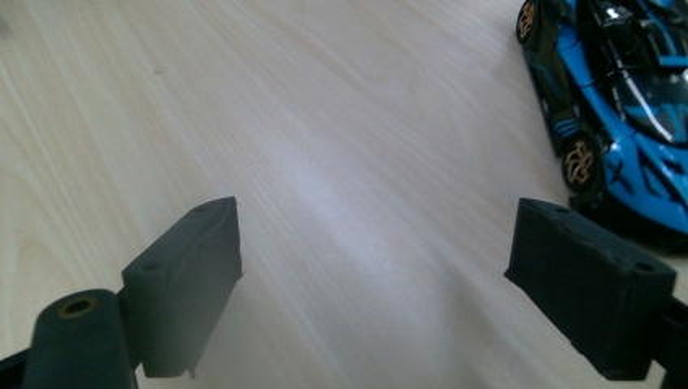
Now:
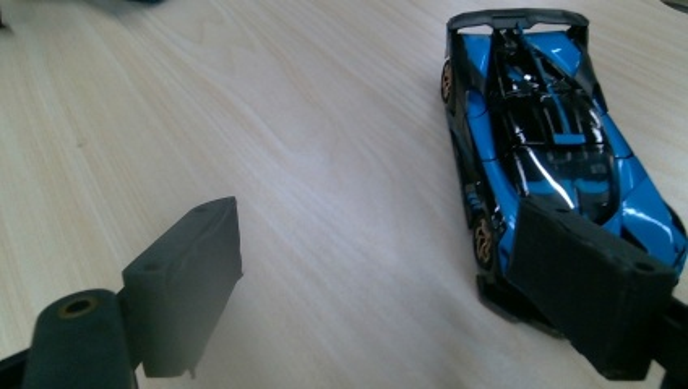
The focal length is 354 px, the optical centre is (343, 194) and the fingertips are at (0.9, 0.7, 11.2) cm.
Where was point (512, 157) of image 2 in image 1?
[611, 81]
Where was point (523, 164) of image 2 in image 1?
[619, 90]
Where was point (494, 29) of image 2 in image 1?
out of view
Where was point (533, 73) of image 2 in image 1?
[627, 4]
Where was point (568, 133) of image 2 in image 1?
[675, 55]
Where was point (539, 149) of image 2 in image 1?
[641, 74]
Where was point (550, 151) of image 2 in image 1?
[655, 74]
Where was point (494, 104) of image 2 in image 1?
[585, 35]
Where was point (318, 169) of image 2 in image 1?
[400, 100]
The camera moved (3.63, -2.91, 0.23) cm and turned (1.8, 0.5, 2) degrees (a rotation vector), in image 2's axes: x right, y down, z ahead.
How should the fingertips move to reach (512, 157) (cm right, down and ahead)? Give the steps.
Same point in image 1: (611, 81)
Lens distortion: small
Corrected for the turn = (611, 81) rotated by (-1.8, -0.5, -2) degrees = (600, 85)
Parallax in x = 600 - 512 = 88 px
Pixels from centre = 600 - 343 = 257 px
Depth = (focal length * move right - pixels from centre * move ahead) / parallax = (354 * 3.63 - 257 * 0.23) / 88 = (1285.02 - 59.11) / 88 = 1225.91 / 88 = 13.9 cm
Right of the camera = (x - centre x) * depth / focal length = (512 - 343) * 13.9 / 354 = 6.6 cm
Down from the camera = (y - centre y) * depth / focal length = (157 - 194) * 13.9 / 354 = -1.5 cm
Offset = (right, down, depth) - fingertips = (6.6, -1.5, 13.9) - (0.9, 0.7, 11.2) = (5.7, -2.2, 2.7) cm
Would closing now pinch that exact spot? no
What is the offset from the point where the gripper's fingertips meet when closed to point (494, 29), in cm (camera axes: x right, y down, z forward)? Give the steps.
Same point in image 1: out of view, so can't triangulate
Depth: about 17.0 cm
Right of the camera = (x - centre x) * depth / focal length = (494 - 343) * 17.0 / 354 = 7.3 cm
Down from the camera = (y - centre y) * depth / focal length = (29 - 194) * 17.0 / 354 = -7.9 cm
Offset = (right, down, depth) - fingertips = (7.3, -7.9, 17.0) - (0.9, 0.7, 11.2) = (6.4, -8.6, 5.8) cm
Would closing now pinch that exact spot? no
